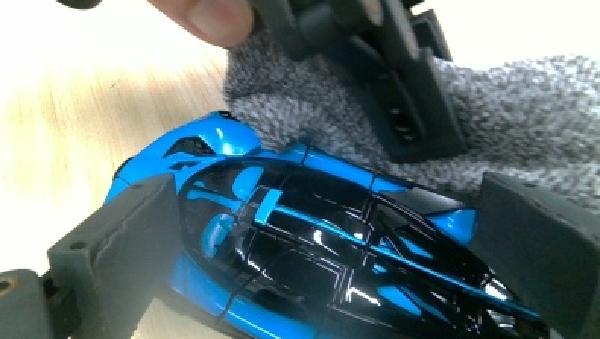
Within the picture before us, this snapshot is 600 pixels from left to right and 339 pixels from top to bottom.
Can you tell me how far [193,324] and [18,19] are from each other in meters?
0.212

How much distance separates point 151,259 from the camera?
0.075 meters

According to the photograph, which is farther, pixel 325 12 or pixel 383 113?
pixel 383 113

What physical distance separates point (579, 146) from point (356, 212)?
6.5 cm

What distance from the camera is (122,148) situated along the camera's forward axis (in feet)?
0.473

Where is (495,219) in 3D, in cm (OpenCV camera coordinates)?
(4.4, 1.1, 7.4)

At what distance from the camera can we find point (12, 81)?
166mm

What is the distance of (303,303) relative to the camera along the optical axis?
0.291 ft

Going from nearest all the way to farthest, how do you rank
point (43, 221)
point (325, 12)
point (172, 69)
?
1. point (325, 12)
2. point (43, 221)
3. point (172, 69)

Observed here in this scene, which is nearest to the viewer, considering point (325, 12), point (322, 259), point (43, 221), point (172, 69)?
point (325, 12)

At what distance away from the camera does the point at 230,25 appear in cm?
8.3

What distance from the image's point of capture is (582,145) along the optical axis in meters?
0.092

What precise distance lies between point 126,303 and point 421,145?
0.290 ft

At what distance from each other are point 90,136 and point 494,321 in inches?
6.58

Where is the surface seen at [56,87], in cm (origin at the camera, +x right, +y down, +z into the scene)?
(-12.3, -4.1, 16.4)

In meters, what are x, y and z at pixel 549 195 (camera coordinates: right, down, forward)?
(0.051, 0.005, 0.068)

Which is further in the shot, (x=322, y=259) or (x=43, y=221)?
(x=43, y=221)

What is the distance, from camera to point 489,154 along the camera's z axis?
102mm

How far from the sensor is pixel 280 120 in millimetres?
112

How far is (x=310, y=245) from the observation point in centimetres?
9.4

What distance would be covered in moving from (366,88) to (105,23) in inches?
6.97

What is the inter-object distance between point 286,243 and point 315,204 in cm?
1.5

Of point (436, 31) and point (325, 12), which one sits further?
point (436, 31)
